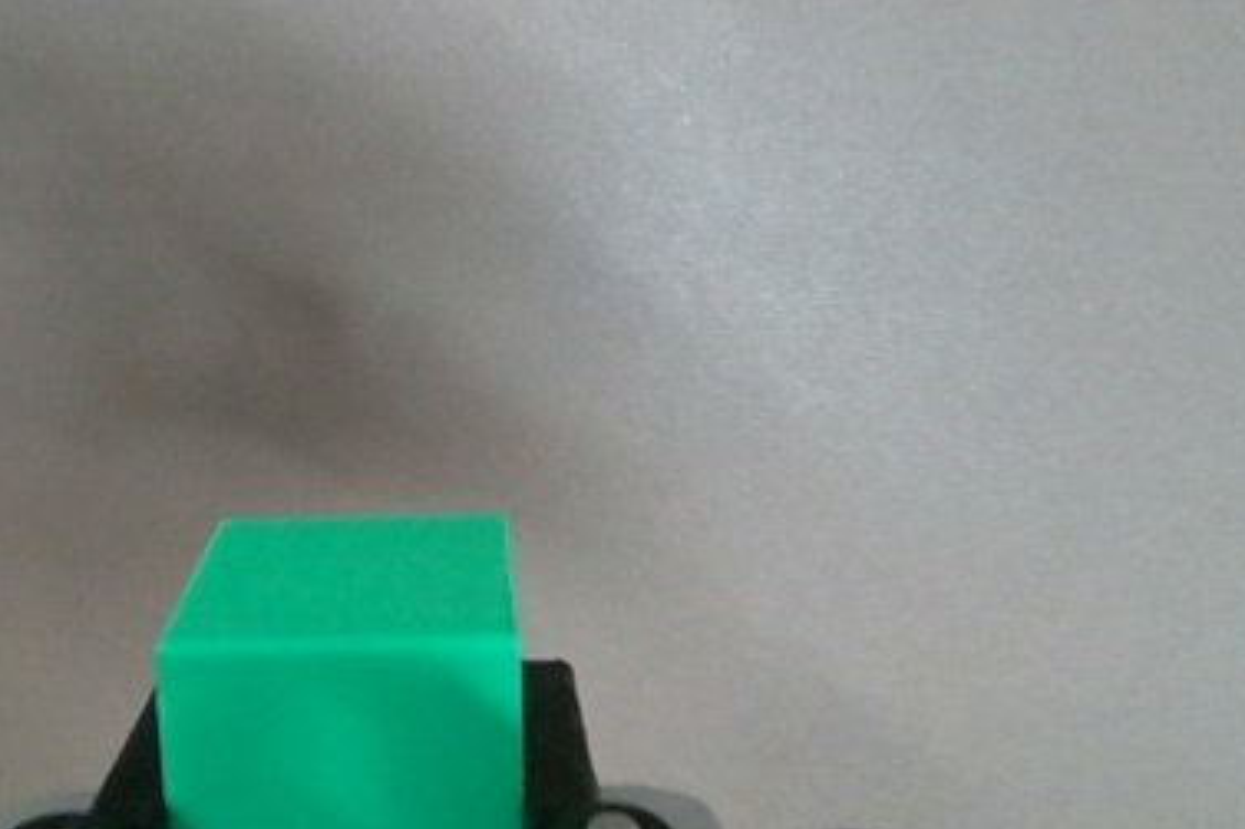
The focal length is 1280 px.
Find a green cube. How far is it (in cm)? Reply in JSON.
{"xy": [335, 655], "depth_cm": 12.4}
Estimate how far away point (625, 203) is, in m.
0.25
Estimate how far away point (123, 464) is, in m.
0.26
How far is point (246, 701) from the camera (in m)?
0.12
